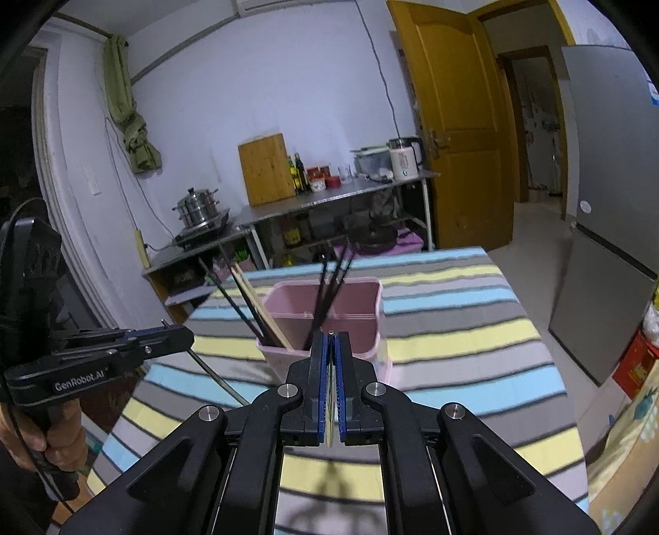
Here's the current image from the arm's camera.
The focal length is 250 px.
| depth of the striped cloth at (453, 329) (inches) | 14 |
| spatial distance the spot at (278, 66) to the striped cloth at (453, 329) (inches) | 71 |
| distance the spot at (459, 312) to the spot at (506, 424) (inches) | 9 |
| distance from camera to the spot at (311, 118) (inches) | 57 |
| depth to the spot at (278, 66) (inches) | 49 |
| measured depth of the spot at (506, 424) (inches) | 8 |
